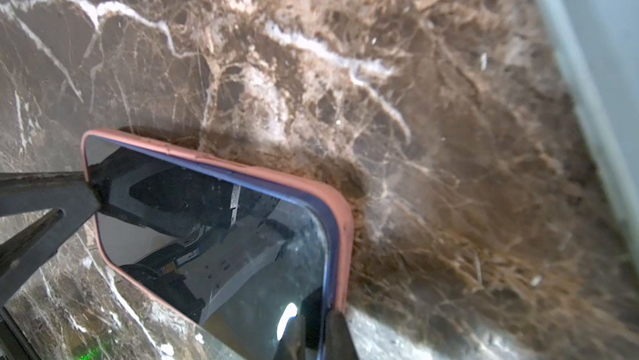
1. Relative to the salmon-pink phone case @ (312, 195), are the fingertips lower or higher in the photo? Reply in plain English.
In the photo, the fingertips appear lower than the salmon-pink phone case @ (312, 195).
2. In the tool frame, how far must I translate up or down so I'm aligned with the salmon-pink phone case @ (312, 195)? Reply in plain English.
Shift 1.5 inches up.
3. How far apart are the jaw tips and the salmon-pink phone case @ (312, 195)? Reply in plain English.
Around 1.6 inches, I'd say.
